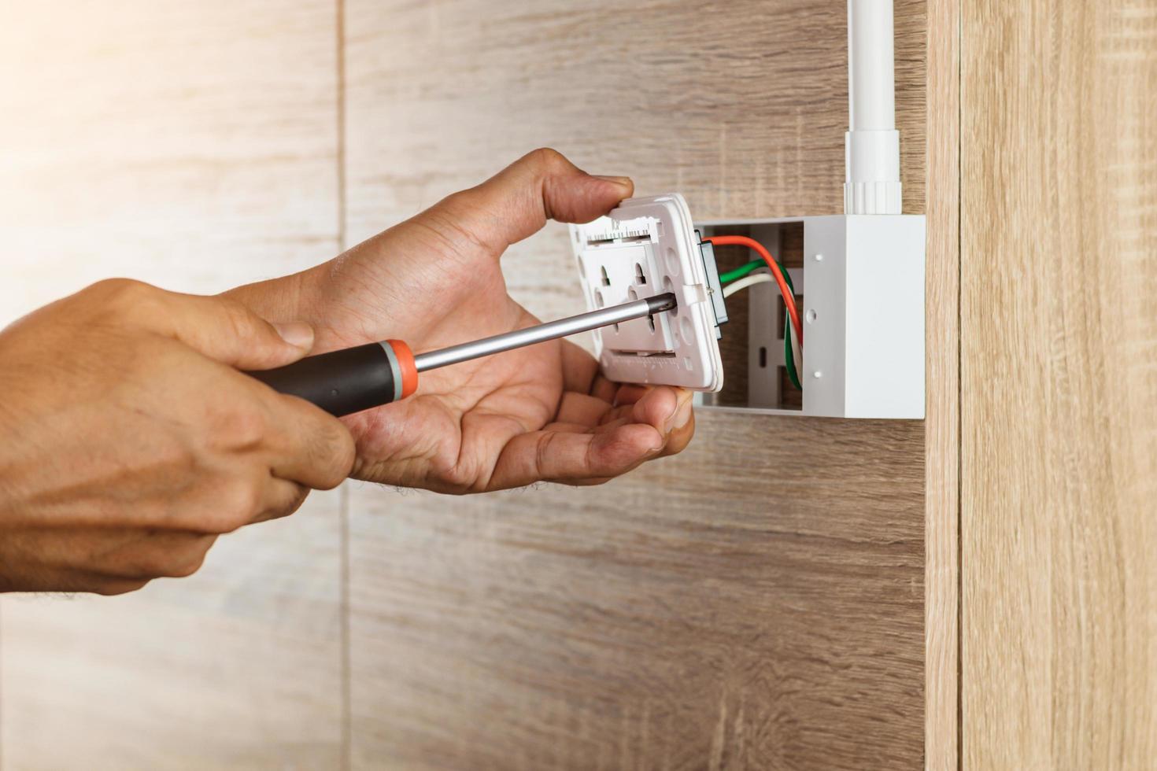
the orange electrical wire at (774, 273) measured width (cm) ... 0.3
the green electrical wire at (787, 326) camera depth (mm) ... 598
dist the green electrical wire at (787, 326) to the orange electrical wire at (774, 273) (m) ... 0.021
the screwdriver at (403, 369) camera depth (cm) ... 53.1
